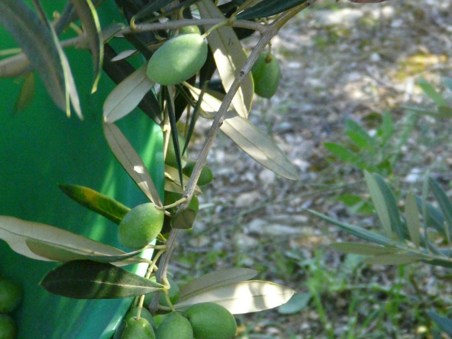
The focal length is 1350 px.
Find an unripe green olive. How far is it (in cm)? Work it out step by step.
Pixel: (177, 59)
Edges: (148, 77), (204, 42)
Size in the image = √((204 - 148)² + (77 - 42)²) = 66 px
Actual size ≈ 2.4 cm
Distance from the camera = focal length · actual size / size in the image = 1350 · 2.4 / 66 = 49.1 cm
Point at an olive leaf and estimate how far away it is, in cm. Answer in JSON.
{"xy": [48, 240], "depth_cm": 52.3}
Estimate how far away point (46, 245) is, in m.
0.514
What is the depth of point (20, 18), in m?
0.365
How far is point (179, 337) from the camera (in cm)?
50.4
